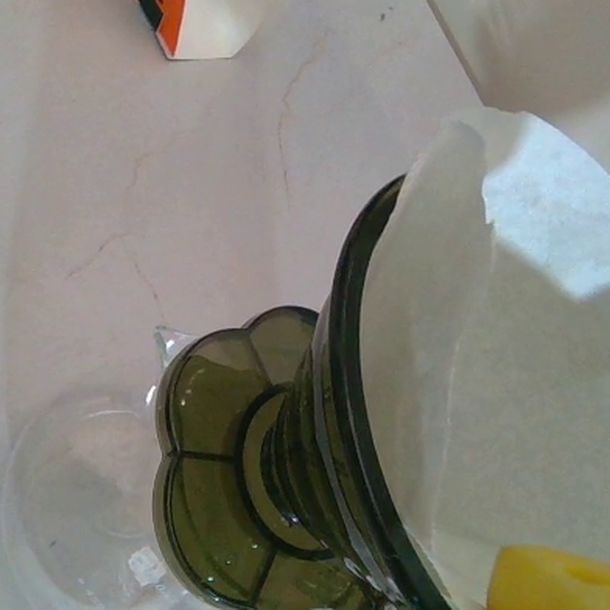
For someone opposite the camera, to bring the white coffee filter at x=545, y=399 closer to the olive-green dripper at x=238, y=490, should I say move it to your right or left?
Right.
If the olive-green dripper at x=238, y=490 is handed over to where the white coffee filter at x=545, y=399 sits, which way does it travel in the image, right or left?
Right.
